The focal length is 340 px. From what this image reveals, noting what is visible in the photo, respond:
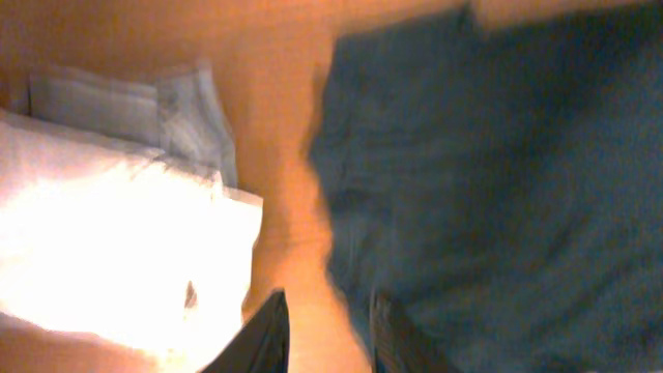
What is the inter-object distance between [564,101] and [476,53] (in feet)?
0.33

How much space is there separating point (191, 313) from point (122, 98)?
0.777ft

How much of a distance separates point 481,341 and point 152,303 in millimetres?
314

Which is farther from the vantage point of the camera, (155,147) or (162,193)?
(155,147)

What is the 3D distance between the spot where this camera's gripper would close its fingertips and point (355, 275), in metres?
0.26

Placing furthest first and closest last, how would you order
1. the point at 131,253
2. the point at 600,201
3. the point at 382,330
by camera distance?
1. the point at 600,201
2. the point at 131,253
3. the point at 382,330

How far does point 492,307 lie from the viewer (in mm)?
331

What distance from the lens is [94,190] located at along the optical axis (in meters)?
0.30

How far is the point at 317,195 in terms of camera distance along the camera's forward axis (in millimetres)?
364

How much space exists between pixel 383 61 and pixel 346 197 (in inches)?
6.09

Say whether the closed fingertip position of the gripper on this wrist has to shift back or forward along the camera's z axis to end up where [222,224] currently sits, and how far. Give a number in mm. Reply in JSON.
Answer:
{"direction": "forward", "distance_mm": 219}

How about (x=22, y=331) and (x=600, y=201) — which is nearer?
(x=600, y=201)

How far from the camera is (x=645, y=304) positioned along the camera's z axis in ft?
1.03

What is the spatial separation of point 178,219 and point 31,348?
0.28m

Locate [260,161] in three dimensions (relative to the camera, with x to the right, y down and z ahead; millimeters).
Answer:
(-80, -29, 375)

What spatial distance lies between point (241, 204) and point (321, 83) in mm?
159

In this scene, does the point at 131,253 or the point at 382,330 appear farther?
the point at 131,253

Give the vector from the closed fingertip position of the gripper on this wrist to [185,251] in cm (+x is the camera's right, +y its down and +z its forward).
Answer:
(-13.1, 2.4, 20.7)

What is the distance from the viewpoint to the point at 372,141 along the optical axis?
0.36 meters

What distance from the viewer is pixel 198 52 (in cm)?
39.7

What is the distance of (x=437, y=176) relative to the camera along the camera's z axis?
1.149ft

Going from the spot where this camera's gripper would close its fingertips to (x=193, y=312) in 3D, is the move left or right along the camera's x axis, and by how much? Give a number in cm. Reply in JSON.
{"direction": "left", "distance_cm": 12.5}

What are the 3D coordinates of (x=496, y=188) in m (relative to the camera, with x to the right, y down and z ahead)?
(0.167, 0.001, 0.341)

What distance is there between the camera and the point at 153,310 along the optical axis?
11.89 inches

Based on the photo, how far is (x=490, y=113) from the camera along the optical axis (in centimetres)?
35.0

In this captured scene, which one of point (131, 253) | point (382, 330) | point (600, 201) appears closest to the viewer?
point (382, 330)

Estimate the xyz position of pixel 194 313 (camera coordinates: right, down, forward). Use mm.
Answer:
(-125, 114, 303)
